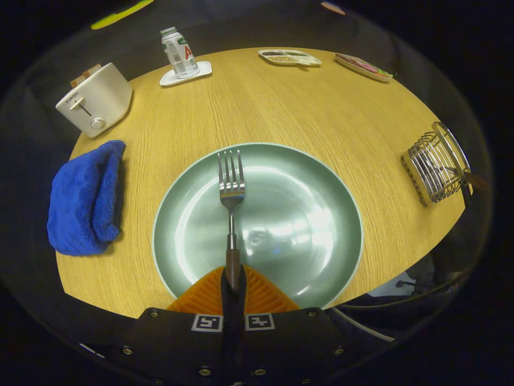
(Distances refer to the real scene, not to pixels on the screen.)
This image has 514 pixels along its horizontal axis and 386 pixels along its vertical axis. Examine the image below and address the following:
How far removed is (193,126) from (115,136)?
0.578 feet

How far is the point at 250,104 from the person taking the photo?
25.1 centimetres

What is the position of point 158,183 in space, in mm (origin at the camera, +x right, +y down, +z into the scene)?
(-126, -15, 195)

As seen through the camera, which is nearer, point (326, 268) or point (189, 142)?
point (326, 268)

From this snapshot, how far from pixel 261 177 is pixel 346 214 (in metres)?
0.104

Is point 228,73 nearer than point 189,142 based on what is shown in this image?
No

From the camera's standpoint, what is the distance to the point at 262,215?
172 mm

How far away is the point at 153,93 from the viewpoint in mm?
281

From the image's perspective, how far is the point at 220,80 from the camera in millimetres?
287

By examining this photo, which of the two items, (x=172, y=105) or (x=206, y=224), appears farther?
(x=172, y=105)

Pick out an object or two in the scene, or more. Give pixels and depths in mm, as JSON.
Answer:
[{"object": "fork", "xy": [231, 186], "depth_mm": 166}]

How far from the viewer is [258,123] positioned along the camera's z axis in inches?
9.16

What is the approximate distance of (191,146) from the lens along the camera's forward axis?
0.712ft

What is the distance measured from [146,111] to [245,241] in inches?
13.02

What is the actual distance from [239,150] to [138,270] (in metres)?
0.203

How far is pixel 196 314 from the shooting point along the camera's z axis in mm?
60

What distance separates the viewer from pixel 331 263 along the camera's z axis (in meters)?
0.150

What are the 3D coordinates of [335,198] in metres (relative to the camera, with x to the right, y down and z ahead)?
(0.086, 0.006, 0.174)
